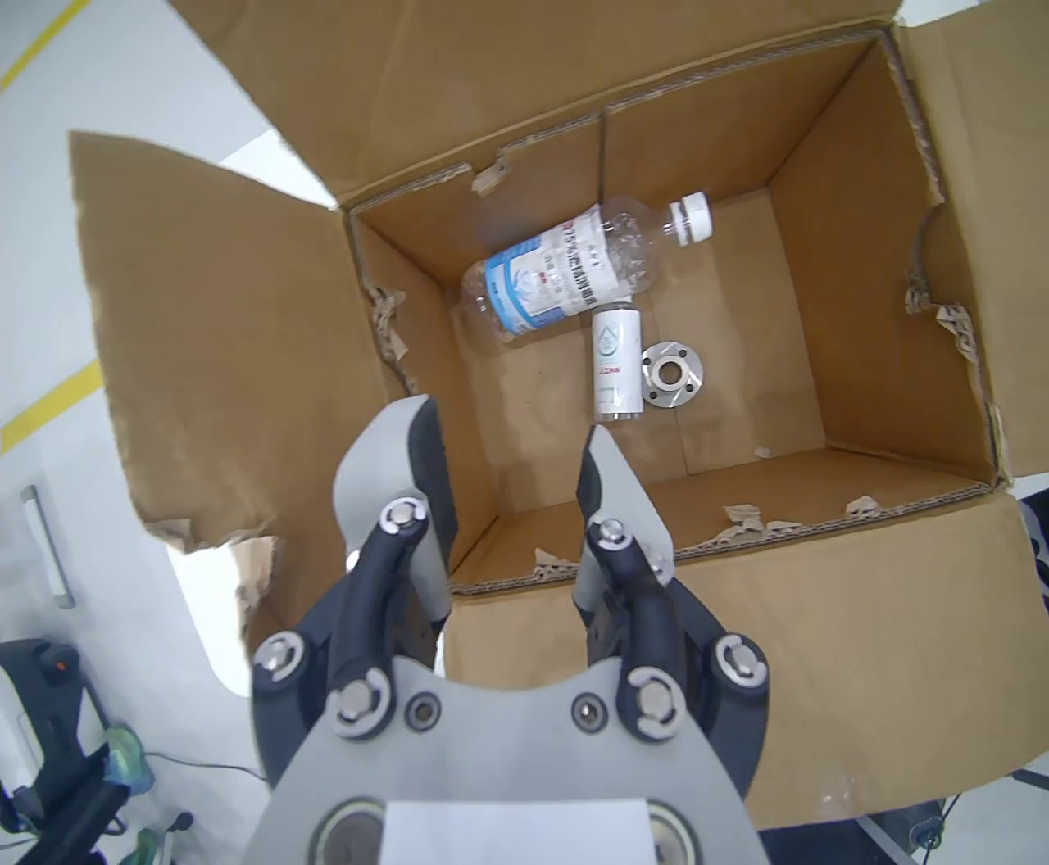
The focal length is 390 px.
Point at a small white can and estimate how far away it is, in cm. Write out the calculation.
Location: (618, 361)
Edges: (616, 305), (619, 419)
Size in the image = sqrt((619 - 616)^2 + (419 - 305)^2) = 114 px
Real size ≈ 8.7 cm
Depth = focal length * real size / size in the image = 390 * 8.7 / 114 = 29.8 cm
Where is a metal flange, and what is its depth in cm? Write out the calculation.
Location: (673, 375)
Edges: (672, 341), (672, 408)
Size in the image = 408 - 341 = 67 px
Real size ≈ 5.4 cm
Depth = focal length * real size / size in the image = 390 * 5.4 / 67 = 31.4 cm
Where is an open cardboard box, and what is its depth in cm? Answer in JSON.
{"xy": [860, 287], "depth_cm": 23.1}
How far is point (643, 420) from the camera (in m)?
0.344
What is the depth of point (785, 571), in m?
0.190
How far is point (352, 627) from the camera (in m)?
0.069
